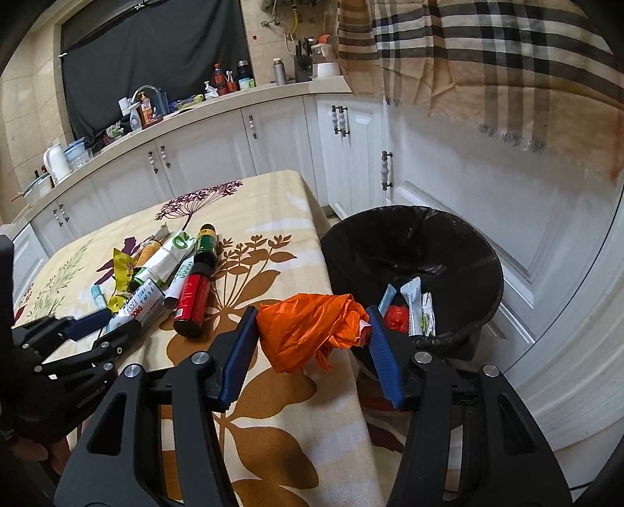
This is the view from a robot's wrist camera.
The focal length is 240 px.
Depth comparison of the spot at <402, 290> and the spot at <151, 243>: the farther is the spot at <402, 290>.
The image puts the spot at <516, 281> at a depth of 316 mm.
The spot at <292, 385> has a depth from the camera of 130 mm.
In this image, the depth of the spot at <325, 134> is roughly 1022 mm.
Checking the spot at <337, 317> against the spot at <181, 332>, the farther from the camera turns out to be the spot at <181, 332>.
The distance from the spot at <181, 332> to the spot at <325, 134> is 1067 mm.
